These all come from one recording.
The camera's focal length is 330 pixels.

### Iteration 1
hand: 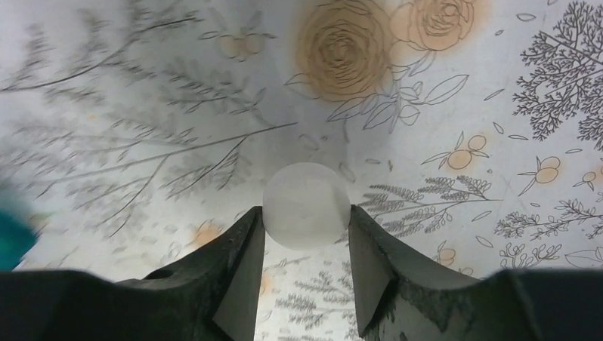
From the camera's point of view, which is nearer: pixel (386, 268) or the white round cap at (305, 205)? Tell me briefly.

pixel (386, 268)


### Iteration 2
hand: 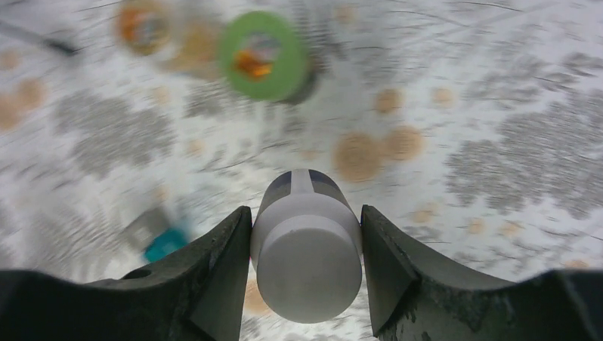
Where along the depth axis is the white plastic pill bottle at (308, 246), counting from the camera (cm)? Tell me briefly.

I'd say 11.5cm.

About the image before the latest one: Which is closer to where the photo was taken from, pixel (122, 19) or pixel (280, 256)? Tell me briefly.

Pixel (122, 19), by the look of it.

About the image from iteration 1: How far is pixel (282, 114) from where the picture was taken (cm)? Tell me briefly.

Looks like 14.9cm.


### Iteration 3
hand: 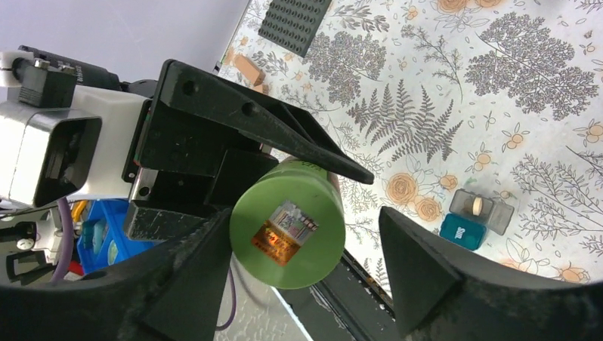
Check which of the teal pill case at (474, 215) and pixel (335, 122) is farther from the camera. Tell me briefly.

I'd go with pixel (335, 122).

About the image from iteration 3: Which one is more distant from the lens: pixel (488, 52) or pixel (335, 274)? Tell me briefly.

That's pixel (335, 274).

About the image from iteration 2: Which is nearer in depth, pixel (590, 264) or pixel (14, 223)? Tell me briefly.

It looks like pixel (590, 264) is nearer.

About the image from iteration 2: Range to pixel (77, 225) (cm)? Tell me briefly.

35.2cm, roughly.

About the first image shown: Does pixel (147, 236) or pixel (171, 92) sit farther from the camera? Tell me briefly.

It would be pixel (147, 236).

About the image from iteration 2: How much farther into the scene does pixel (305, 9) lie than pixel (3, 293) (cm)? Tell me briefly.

Pixel (305, 9) sits 24.4cm further back.

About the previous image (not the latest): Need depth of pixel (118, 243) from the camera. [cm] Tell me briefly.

Maybe 34.7cm.

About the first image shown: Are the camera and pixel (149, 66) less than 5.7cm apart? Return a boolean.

False

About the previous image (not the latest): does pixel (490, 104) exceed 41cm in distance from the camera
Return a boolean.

False

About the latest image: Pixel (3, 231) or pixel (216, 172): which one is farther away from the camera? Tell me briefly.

My answer is pixel (3, 231).

